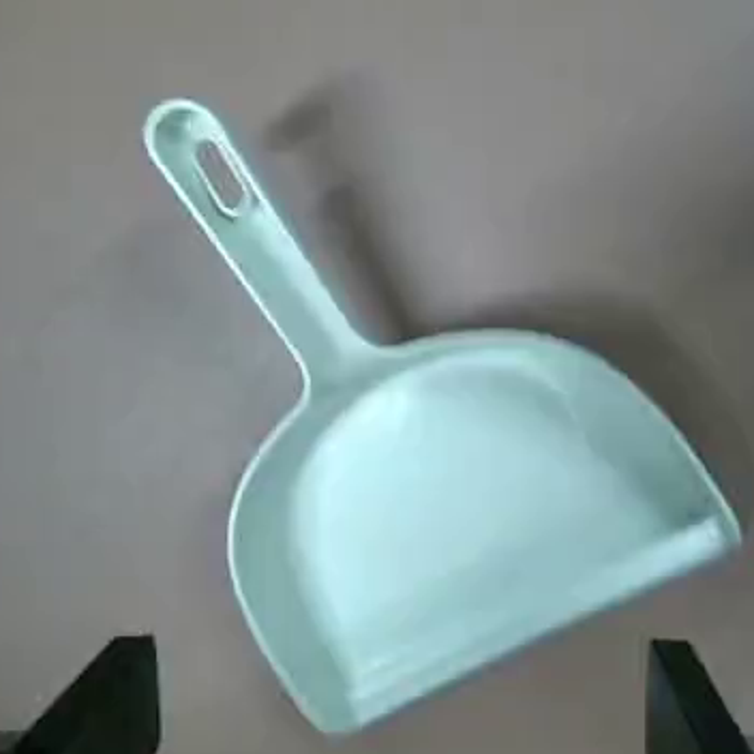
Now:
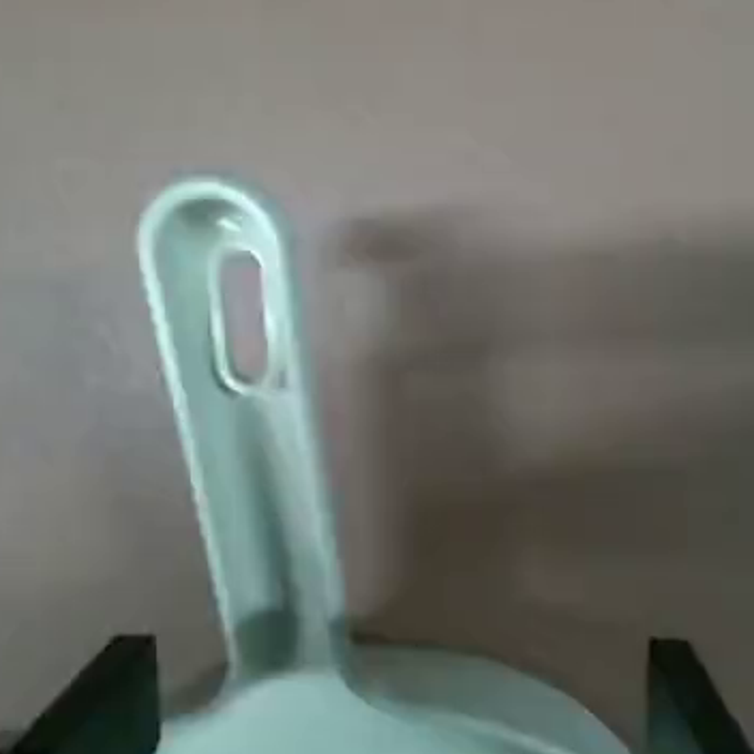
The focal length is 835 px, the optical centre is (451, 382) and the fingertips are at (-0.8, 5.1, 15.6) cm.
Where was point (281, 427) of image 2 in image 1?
[268, 228]
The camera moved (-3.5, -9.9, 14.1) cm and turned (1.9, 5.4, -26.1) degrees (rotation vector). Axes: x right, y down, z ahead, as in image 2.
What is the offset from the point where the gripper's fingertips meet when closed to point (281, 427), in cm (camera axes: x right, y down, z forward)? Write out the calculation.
Match in image 1: (268, 228)
Lens distortion: small
Corrected for the turn = (268, 228) rotated by (-1.9, -5.4, 26.1) degrees = (270, 169)
Disparity in y = 169 - 427 = -258 px
Pixels from centre = 169 - 382 = -213 px
Depth = (focal length · move down - pixels from centre · move ahead) / disparity = (835 · (-9.9) - (-213) · 14.1) / (-258) = (-8266.5 - (-3003.3)) / (-258) = -5263.2 / (-258) = 20.4 cm
Right of the camera = (x - centre x) · depth / focal length = (281 - 451) · 20.4 / 835 = -4.2 cm
Down from the camera = (y - centre y) · depth / focal length = (427 - 382) · 20.4 / 835 = 1.1 cm
Offset = (right, down, depth) - fingertips = (-4.2, 1.1, 20.4) - (-0.8, 5.1, 15.6) = (-3.4, -4.0, 4.8) cm
Between the fingers? no
